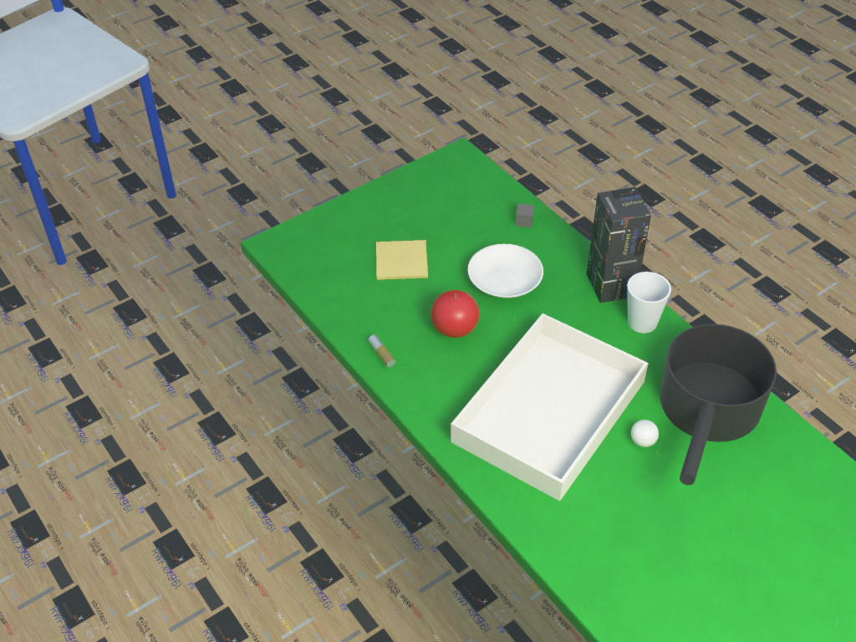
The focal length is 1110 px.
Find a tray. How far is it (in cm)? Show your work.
Location: (549, 405)
Endpoints: (498, 366), (602, 440)
Apparent size = √((602 - 498)² + (440 - 366)²) = 128 px
True size ≈ 21.2 cm
Distance = focal length × true size / apparent size = 1110 × 21.2 / 128 = 183.8 cm
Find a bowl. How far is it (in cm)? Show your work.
Location: (505, 270)
Endpoints: (468, 271), (542, 271)
Apparent size = 542 - 468 = 74 px
True size ≈ 13.4 cm
Distance = focal length × true size / apparent size = 1110 × 13.4 / 74 = 201.0 cm
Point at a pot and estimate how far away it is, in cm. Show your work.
Location: (718, 379)
Endpoints: (661, 386), (756, 424)
Apparent size = √((756 - 661)² + (424 - 386)²) = 102 px
True size ≈ 15.8 cm
Distance = focal length × true size / apparent size = 1110 × 15.8 / 102 = 171.9 cm
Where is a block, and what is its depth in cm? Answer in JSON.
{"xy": [524, 216], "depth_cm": 208.7}
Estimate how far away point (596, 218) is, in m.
1.906
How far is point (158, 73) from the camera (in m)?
3.686
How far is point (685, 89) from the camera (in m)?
3.597
